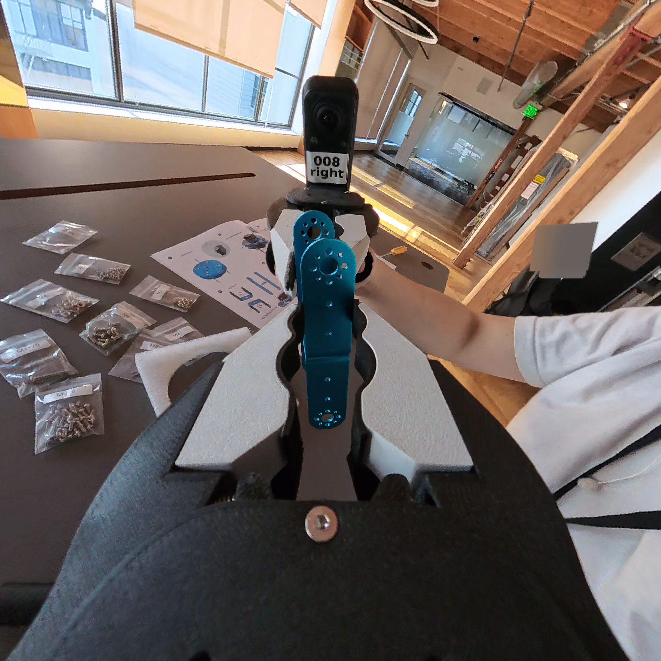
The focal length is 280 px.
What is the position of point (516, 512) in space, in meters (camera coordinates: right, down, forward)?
(0.037, 0.036, 0.055)

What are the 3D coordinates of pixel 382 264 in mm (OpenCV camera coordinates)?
(76, -96, 404)

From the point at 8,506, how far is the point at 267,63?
5826mm

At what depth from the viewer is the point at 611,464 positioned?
26.7 centimetres

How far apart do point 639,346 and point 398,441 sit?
38.4 centimetres

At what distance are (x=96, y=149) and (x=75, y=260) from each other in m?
0.362

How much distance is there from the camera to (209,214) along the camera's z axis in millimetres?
515

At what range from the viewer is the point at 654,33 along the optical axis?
2.688 m

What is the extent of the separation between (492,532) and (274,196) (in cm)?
76.2

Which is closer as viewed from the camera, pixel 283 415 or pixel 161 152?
pixel 283 415

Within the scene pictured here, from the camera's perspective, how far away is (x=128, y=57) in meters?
2.961

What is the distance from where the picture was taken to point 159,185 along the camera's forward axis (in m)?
0.520

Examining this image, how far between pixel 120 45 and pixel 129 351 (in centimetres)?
432.6

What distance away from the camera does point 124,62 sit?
2.958 m

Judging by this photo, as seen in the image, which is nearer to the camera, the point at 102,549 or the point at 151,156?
the point at 102,549

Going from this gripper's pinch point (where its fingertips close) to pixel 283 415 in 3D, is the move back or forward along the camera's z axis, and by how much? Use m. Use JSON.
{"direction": "back", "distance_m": 0.077}

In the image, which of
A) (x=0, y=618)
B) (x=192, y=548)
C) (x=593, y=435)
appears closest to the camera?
(x=192, y=548)

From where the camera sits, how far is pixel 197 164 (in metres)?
0.655

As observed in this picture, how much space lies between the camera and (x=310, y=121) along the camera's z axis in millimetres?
228

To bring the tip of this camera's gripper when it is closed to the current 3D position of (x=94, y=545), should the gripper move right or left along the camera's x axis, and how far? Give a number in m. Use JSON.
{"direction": "left", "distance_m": 0.043}

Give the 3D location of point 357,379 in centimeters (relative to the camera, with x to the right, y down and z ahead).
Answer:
(3.6, 6.5, 36.4)

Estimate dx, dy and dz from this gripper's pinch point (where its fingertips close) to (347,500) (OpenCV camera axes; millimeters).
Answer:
(16, 170, 101)

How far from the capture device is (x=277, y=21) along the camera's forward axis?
3.953 meters

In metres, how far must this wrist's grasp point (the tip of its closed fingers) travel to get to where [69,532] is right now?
0.220

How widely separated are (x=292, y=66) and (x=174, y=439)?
22.516 ft

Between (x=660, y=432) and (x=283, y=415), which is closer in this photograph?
(x=283, y=415)

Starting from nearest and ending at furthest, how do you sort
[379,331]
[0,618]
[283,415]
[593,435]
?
[283,415] → [379,331] → [0,618] → [593,435]
